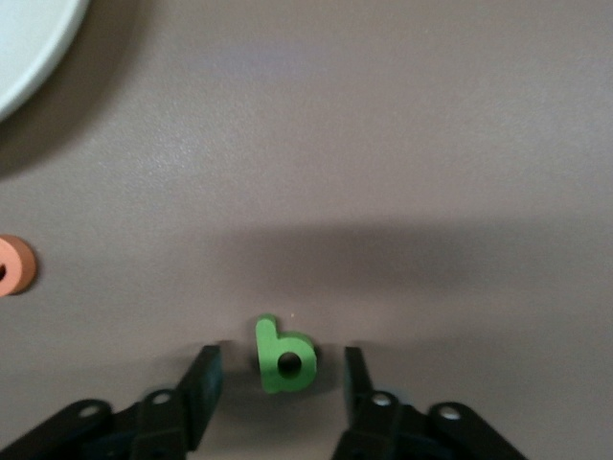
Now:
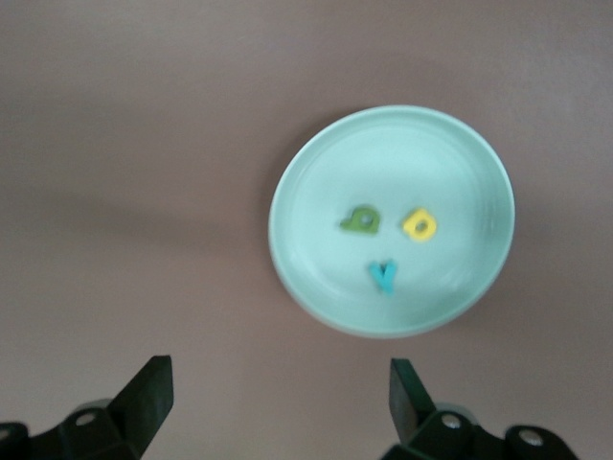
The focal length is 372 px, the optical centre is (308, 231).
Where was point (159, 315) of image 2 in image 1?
out of view
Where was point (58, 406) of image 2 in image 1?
out of view
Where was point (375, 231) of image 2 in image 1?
out of view
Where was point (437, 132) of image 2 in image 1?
out of view
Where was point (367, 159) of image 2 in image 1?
out of view
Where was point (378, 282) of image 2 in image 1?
out of view
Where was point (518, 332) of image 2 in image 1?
out of view
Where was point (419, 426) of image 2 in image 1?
on the gripper
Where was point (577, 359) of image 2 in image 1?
out of view
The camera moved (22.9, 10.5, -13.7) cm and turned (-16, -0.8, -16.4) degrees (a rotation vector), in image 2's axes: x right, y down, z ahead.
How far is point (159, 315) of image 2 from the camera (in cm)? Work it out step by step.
In image 1: out of view, so can't triangulate
Depth: about 37.4 cm
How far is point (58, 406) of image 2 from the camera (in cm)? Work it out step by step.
In image 1: out of view, so can't triangulate
Depth: about 42.5 cm
